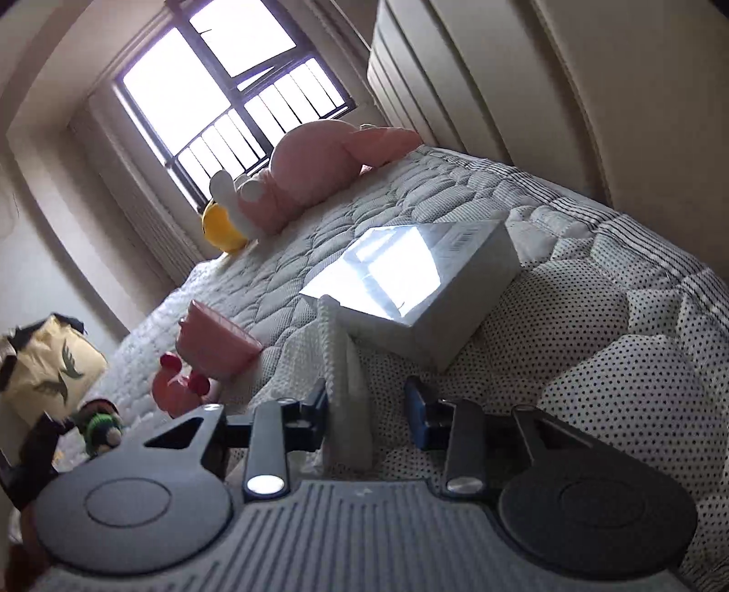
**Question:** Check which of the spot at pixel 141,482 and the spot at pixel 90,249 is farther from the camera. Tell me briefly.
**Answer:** Probably the spot at pixel 90,249.

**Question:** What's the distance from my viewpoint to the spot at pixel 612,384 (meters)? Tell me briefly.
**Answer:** Roughly 0.094 m.

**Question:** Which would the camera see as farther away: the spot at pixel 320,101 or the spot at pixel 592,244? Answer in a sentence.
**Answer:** The spot at pixel 320,101, it's more distant.

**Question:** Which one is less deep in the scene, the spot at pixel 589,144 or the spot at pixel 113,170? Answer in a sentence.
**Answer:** Pretty sure it's the spot at pixel 589,144.

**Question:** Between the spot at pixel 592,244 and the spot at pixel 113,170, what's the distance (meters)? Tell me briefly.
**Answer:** Looks like 2.877 m.

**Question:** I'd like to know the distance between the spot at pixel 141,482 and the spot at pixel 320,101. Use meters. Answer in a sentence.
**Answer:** That's roughly 2.365 m.

